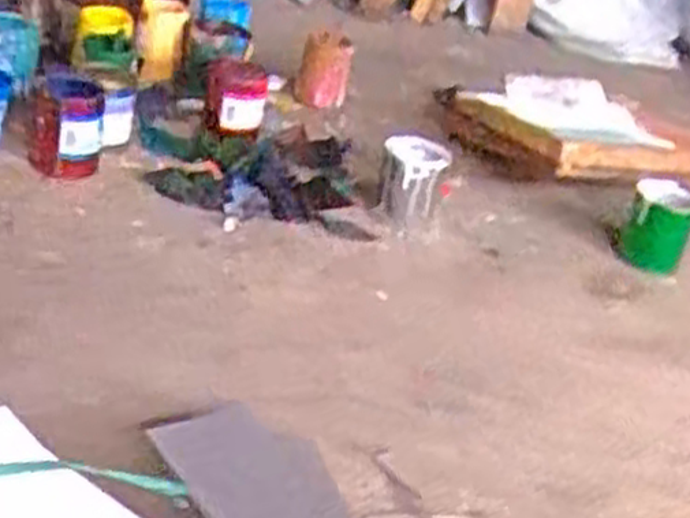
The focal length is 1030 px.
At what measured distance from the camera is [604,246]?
1647mm

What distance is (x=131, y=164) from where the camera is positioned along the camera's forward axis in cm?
155.6

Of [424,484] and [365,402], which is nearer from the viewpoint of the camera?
[424,484]

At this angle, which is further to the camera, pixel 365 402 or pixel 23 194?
pixel 23 194

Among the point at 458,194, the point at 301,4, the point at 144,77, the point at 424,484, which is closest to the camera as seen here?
the point at 424,484

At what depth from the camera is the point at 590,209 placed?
164.5 centimetres

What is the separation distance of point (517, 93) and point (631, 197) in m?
0.308

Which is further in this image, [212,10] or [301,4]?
[301,4]

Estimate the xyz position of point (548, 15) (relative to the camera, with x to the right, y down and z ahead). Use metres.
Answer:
(0.490, -0.586, 2.493)

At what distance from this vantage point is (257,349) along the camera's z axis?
4.519ft

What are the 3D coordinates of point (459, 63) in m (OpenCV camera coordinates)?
(0.284, -0.483, 2.551)

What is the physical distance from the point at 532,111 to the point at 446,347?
2.078 feet

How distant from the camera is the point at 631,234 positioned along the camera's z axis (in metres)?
1.583

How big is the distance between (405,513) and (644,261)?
733 millimetres

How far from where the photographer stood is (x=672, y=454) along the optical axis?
1274mm

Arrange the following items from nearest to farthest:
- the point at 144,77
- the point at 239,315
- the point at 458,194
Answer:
the point at 239,315, the point at 458,194, the point at 144,77

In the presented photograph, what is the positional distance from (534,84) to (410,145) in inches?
13.00

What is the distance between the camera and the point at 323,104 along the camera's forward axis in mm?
1905

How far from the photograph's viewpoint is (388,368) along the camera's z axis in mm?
1319

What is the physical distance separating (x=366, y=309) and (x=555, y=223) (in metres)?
0.403

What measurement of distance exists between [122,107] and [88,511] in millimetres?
944

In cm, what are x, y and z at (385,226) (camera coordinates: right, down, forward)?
(6.3, -5.1, 159.0)

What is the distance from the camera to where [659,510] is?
1.171m
